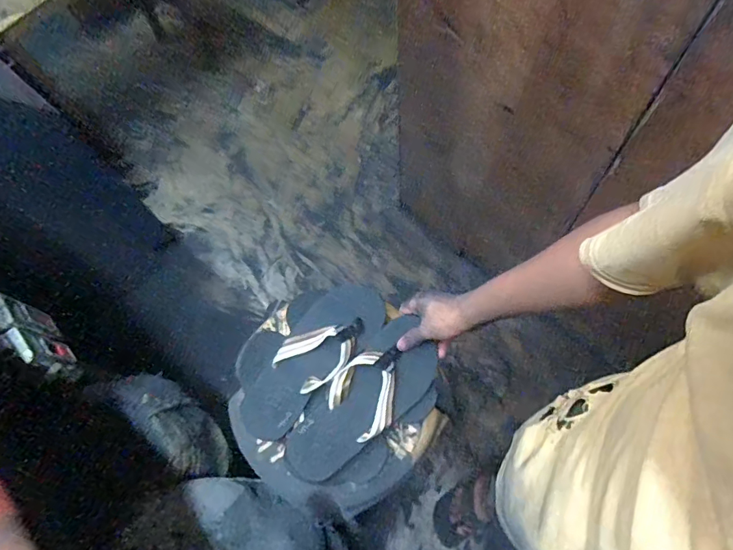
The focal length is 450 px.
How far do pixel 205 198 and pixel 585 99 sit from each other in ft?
4.402

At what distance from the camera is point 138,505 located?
0.615 m

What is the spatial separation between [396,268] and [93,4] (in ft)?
4.820

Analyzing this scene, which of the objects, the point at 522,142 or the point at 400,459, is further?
the point at 522,142

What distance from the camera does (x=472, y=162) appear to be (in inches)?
44.33

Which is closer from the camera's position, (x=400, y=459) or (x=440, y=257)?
(x=400, y=459)

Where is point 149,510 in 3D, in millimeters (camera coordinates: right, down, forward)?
(-296, 321, 617)

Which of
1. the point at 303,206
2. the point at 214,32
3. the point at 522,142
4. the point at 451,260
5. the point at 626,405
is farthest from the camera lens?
the point at 214,32

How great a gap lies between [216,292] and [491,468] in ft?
3.327

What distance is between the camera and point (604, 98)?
0.778 m

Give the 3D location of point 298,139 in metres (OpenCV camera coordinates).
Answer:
(-0.268, -0.534, 1.786)

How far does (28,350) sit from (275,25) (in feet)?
6.496

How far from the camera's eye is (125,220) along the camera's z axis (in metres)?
1.547

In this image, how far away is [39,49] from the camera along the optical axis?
5.056 feet

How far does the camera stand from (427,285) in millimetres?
1510

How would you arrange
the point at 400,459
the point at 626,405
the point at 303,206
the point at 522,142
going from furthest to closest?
1. the point at 303,206
2. the point at 522,142
3. the point at 400,459
4. the point at 626,405

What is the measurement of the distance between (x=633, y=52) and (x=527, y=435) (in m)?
0.569

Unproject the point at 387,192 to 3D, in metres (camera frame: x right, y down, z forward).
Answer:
(0.077, -0.302, 1.651)

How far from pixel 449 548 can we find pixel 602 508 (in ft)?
3.322

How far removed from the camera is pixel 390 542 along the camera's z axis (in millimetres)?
1212

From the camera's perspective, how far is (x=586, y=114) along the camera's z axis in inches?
32.64

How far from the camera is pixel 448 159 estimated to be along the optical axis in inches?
46.60

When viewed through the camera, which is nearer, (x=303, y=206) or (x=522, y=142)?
(x=522, y=142)
